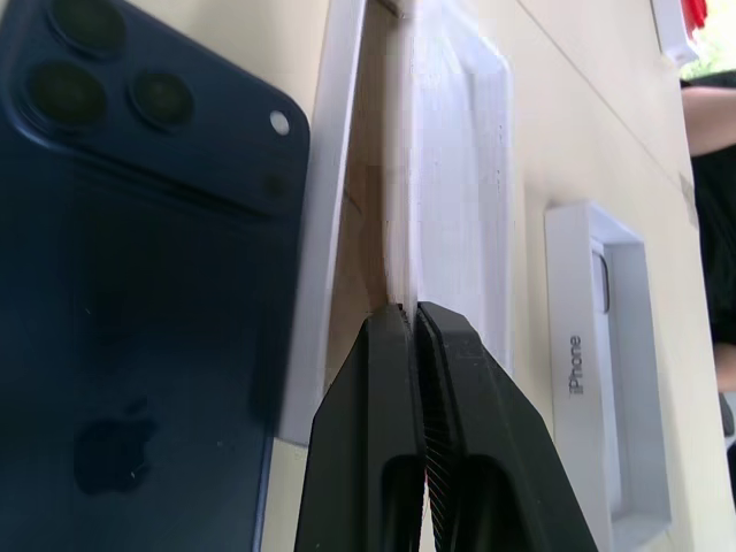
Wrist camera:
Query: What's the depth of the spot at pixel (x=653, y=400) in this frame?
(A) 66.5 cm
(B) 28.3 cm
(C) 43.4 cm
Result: (B) 28.3 cm
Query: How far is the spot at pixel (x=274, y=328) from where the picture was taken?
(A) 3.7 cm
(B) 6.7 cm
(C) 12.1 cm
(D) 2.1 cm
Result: (C) 12.1 cm
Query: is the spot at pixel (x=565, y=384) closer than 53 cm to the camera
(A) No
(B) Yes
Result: (B) Yes
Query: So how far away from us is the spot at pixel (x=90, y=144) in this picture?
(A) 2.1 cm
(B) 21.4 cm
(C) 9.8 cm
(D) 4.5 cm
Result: (C) 9.8 cm
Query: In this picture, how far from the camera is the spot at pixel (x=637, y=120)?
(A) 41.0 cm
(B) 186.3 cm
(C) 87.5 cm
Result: (A) 41.0 cm
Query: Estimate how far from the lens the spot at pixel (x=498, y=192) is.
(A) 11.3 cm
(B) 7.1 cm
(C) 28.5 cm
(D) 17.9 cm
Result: (D) 17.9 cm
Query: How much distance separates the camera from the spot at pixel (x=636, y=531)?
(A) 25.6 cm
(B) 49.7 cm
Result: (A) 25.6 cm
